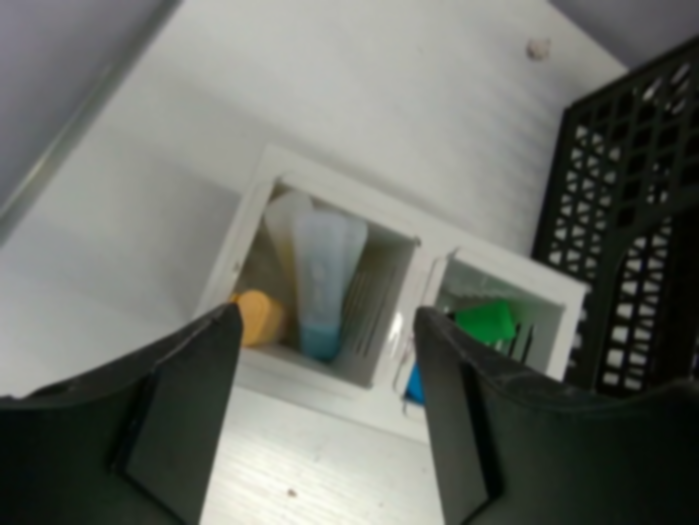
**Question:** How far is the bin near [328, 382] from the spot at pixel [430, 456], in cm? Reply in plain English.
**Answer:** The spot at pixel [430, 456] lies at a distance from the bin near [328, 382] of about 19.6 cm.

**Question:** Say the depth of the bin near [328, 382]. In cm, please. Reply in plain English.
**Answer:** The depth of the bin near [328, 382] is 19.3 cm.

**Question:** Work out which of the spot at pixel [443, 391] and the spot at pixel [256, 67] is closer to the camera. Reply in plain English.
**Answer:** In the comparison between the spot at pixel [443, 391] and the spot at pixel [256, 67], the closer to the camera is the spot at pixel [443, 391].

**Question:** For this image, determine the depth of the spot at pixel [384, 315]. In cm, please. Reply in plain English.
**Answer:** From where the picture was taken, the spot at pixel [384, 315] is about 20.9 cm away.

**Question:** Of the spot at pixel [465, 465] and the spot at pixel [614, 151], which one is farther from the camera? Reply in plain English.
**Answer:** Between the spot at pixel [614, 151] and the spot at pixel [465, 465], the more distant from the lens is the spot at pixel [614, 151].

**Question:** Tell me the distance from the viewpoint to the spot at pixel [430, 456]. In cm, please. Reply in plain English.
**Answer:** The picture puts the spot at pixel [430, 456] at a depth of 34.2 cm.

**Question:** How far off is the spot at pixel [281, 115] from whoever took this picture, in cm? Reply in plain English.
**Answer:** From the lens, the spot at pixel [281, 115] is about 33.2 cm away.

